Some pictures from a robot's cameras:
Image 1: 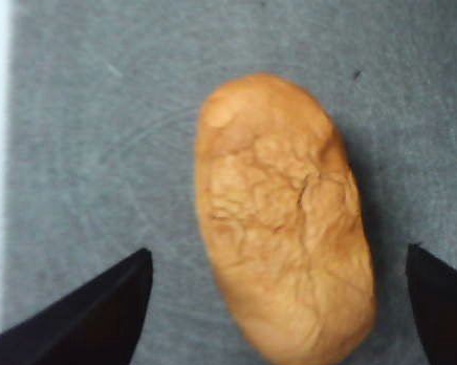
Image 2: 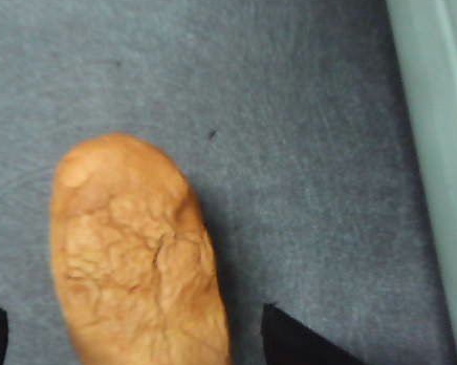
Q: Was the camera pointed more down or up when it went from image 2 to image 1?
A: down
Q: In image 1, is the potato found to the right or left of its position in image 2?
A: right
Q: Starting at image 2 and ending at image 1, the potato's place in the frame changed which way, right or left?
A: right
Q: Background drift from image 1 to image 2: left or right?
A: left
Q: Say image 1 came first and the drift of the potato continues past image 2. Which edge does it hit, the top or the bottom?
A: the bottom
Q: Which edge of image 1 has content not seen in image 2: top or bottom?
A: bottom
